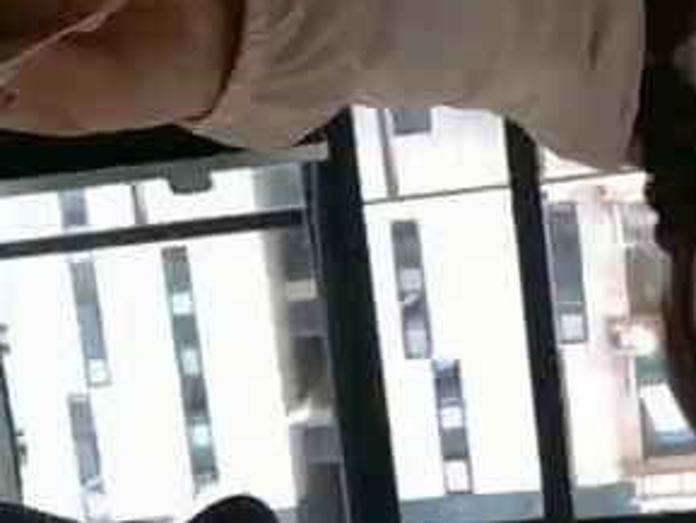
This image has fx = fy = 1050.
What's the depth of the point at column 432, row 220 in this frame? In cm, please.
about 361.2 cm
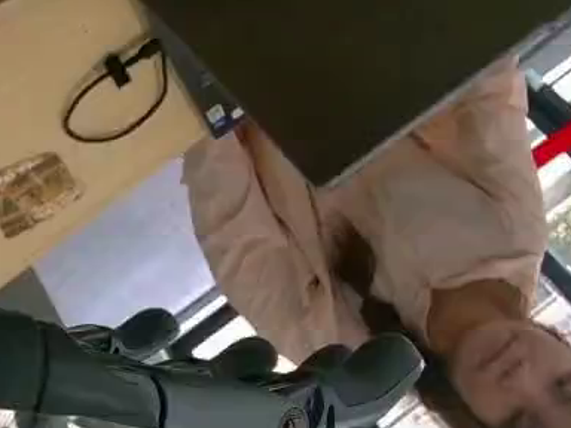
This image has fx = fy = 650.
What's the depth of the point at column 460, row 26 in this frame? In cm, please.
about 31.6 cm
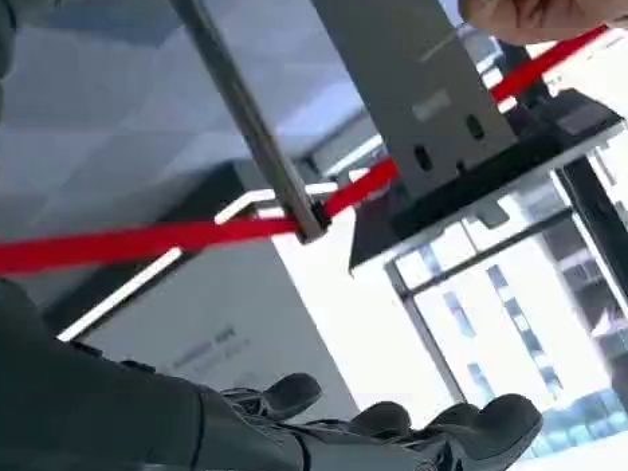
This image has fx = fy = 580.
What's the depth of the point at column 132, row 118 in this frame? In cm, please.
about 226.1 cm
